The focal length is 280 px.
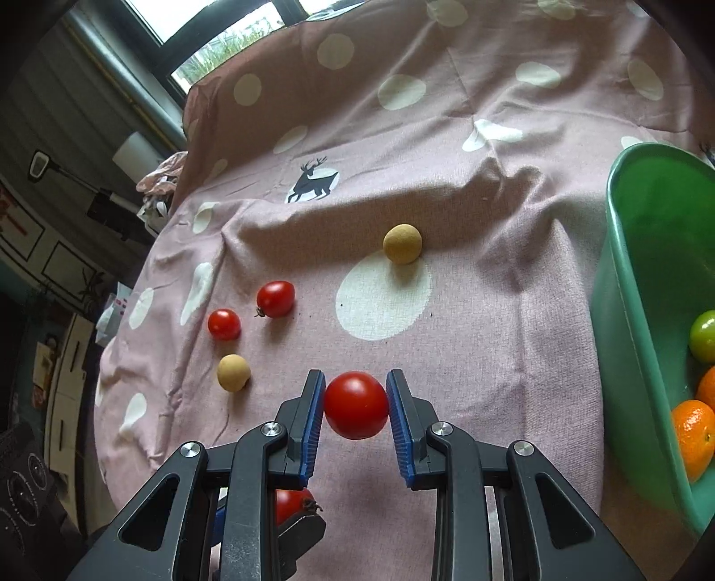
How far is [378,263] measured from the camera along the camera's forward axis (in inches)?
7.77

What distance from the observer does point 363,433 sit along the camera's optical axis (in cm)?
10.9

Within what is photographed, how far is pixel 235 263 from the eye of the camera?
0.236 meters

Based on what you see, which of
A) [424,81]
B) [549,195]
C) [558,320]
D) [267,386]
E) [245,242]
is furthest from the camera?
[424,81]

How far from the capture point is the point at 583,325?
9.1cm

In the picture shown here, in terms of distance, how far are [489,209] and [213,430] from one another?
0.850 feet

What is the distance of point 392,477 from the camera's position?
4.88 inches

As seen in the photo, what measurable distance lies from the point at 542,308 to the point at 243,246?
23.9 centimetres

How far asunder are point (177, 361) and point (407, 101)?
15.13 inches

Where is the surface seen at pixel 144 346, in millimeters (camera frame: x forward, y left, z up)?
(280, 278, -52)

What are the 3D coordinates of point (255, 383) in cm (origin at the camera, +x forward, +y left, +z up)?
(18.9, 7.5, -5.7)

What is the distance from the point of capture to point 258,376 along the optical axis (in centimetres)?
19.1

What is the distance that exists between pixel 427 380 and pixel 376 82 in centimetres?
39.6

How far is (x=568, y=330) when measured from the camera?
97 mm

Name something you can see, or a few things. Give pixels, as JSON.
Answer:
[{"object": "green fruit", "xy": [703, 335]}, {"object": "green basin", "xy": [626, 313]}]

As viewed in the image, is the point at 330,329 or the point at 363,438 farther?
the point at 330,329

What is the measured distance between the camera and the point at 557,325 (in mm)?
102

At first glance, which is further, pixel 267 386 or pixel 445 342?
pixel 267 386
